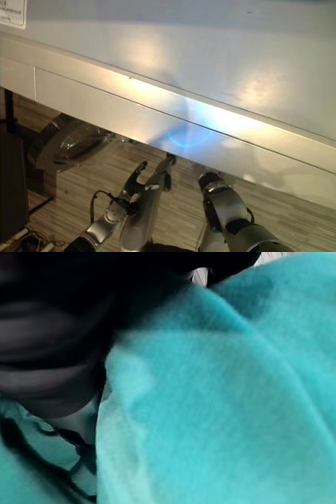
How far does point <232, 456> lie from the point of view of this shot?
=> 0.065 metres.
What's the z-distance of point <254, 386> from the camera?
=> 0.066 metres.
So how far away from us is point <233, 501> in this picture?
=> 0.062 metres.
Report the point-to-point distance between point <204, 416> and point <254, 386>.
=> 0.014 metres.
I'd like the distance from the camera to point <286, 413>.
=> 0.066 metres.
